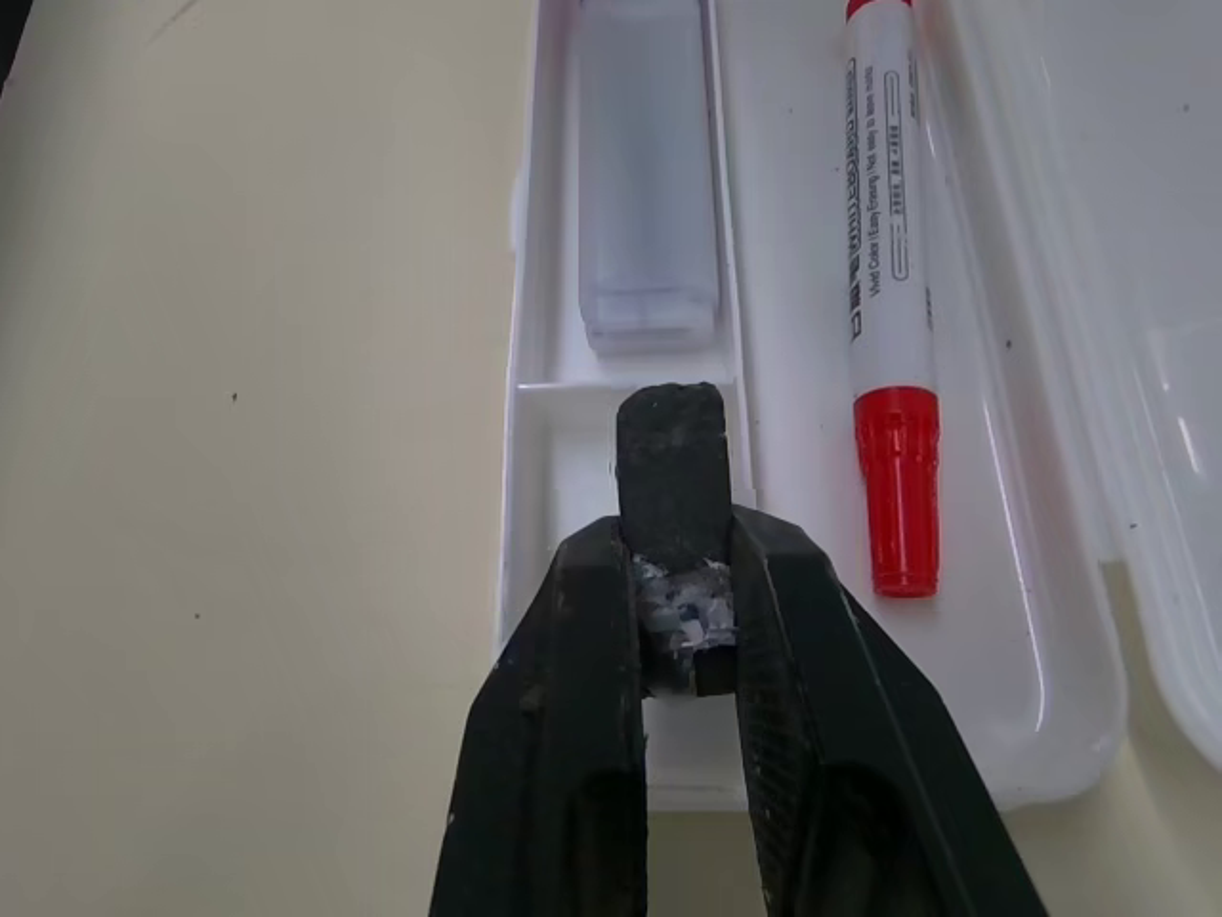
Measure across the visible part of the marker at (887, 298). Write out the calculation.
Actual size ≈ 1.3 cm
Opposite edges: (850, 301), (928, 296)
Apparent size = √((928 - 850)² + (301 - 296)²) = 78 px
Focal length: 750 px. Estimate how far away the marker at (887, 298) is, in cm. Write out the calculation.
Distance from the camera = focal length × actual size / apparent size = 750 × 1.3 / 78 = 12.5 cm
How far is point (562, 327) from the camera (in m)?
0.145
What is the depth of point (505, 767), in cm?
6.2
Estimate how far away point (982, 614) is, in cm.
11.9
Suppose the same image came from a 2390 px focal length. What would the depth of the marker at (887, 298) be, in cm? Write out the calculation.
Distance from the camera = focal length × actual size / apparent size = 2390 × 1.3 / 78 = 39.8 cm
